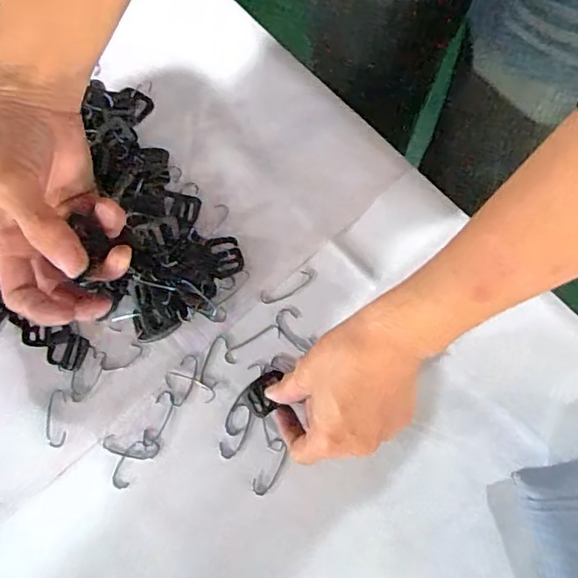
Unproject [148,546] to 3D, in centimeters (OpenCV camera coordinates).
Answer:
(-9.3, 17.2, 36.8)

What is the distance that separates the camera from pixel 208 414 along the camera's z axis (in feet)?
1.284

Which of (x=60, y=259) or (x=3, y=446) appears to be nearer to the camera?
(x=60, y=259)

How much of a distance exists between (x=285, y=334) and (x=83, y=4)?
9.40 inches

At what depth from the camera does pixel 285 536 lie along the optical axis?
0.366 m

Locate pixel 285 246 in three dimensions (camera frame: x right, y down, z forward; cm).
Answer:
(-0.3, -3.3, 42.5)

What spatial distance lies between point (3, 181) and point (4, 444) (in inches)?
8.21

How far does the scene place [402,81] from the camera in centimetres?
68.1

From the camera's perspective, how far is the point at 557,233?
9.79 inches

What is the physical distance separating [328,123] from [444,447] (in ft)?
0.877

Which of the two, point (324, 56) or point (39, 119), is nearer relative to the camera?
point (39, 119)

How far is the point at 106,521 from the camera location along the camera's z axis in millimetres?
374

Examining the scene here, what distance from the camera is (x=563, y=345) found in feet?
1.276

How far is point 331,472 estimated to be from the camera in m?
0.377

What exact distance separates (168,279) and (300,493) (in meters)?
0.178

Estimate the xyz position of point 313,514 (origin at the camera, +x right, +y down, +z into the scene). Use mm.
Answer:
(17, 151, 370)

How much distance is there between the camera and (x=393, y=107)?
700 mm

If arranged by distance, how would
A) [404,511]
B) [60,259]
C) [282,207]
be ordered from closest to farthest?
[60,259] → [404,511] → [282,207]

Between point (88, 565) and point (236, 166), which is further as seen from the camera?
point (236, 166)

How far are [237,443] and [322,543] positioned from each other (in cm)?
8.6

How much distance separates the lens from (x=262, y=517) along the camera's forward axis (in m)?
0.371

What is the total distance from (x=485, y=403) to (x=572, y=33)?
275mm

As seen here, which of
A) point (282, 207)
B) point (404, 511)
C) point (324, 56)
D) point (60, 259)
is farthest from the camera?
point (324, 56)
